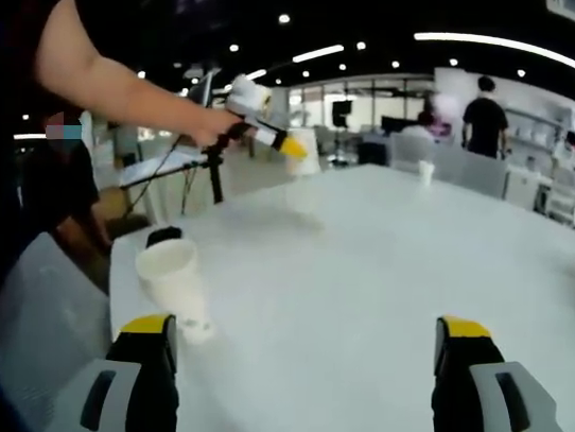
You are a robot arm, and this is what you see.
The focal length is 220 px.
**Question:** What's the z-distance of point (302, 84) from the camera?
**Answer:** about 5.291 m

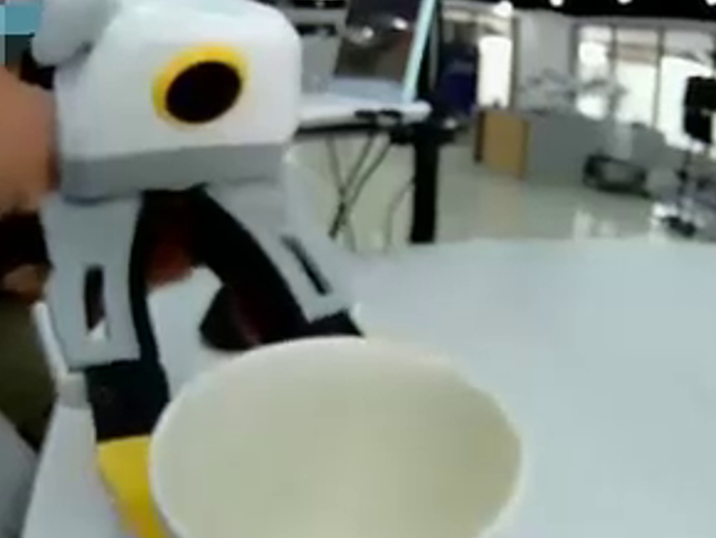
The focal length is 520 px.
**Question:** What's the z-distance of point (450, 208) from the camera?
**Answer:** about 3.893 m

